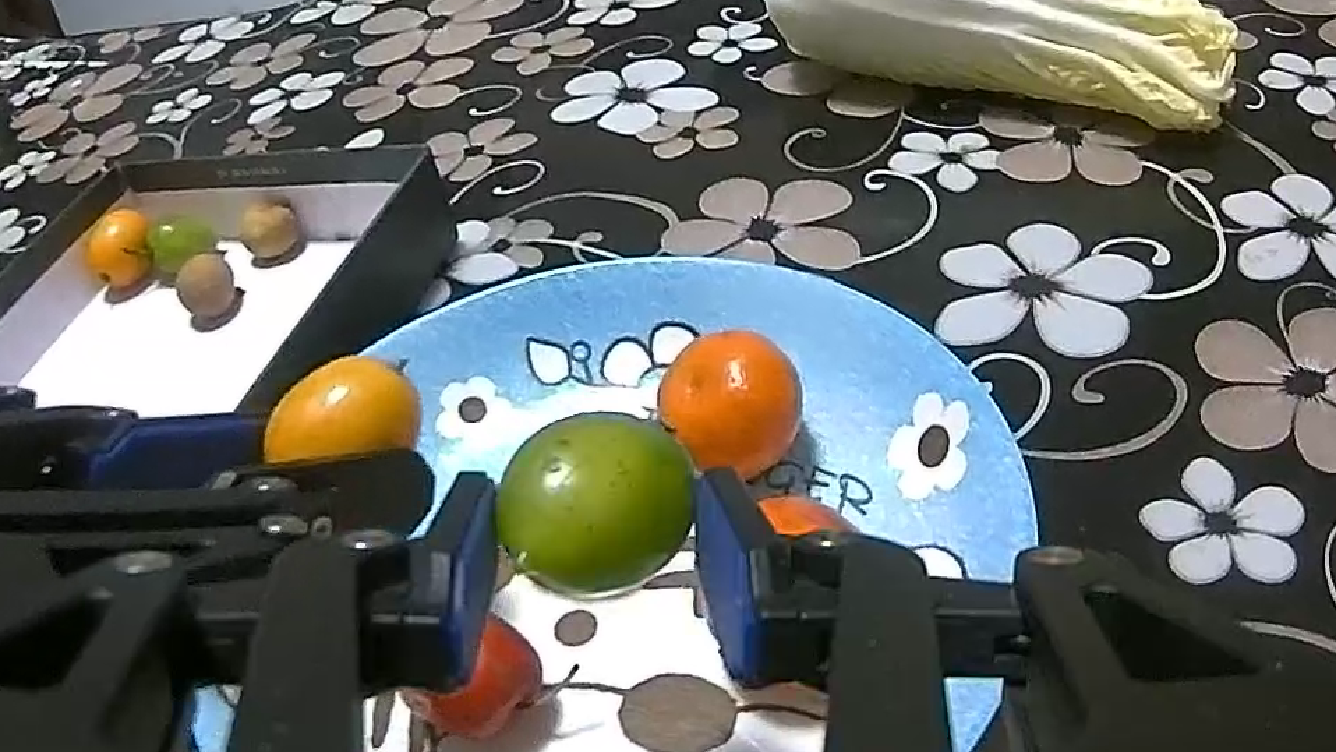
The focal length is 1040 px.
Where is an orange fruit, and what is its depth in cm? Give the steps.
Pixel: (731, 401)
Opposite edges: (689, 345), (779, 459)
Apparent span = √((779 - 689)² + (459 - 345)²) = 145 px
True span ≈ 3.8 cm
Distance = focal length · true span / apparent span = 1040 · 3.8 / 145 = 27.3 cm
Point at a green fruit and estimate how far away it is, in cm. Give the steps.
Pixel: (600, 495)
Opposite edges: (594, 413), (594, 595)
Apparent span = 595 - 413 = 182 px
True span ≈ 2.6 cm
Distance = focal length · true span / apparent span = 1040 · 2.6 / 182 = 14.9 cm
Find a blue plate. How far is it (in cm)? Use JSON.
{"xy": [909, 445], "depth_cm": 25.7}
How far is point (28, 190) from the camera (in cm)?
55.9
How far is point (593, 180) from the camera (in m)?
0.429
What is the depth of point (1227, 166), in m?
0.345
